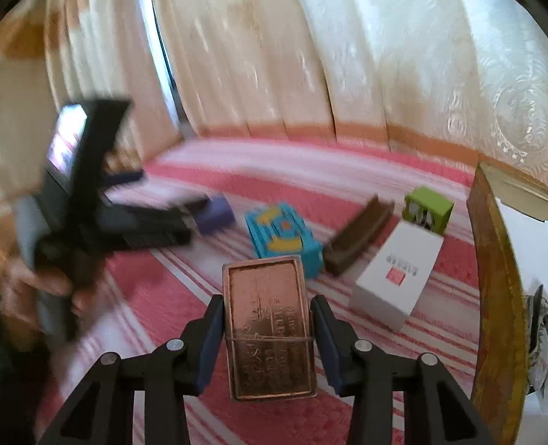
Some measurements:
The camera is separated from point (296,410) by 97 mm.
Point (435,216) sits 161 mm from the camera.
The Euclidean distance from point (244,386) to point (415,260) measures 129 mm.
Comparing point (244,386) and point (366,274), the smaller distance from the camera belongs to point (244,386).
By my estimate, point (362,137) is 339 mm from the camera.
Point (445,209) is at a depth of 159 mm.
